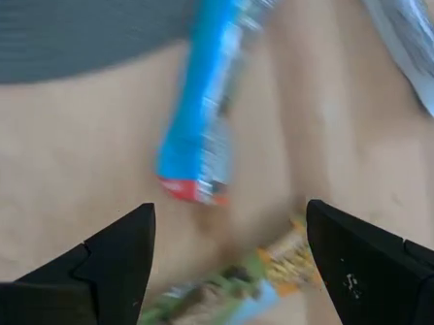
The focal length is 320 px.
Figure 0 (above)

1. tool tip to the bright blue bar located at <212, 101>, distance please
0.061m
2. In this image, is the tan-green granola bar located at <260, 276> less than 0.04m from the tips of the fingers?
Nope
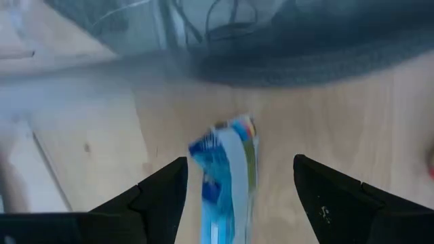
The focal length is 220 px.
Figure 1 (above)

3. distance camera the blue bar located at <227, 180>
0.111m
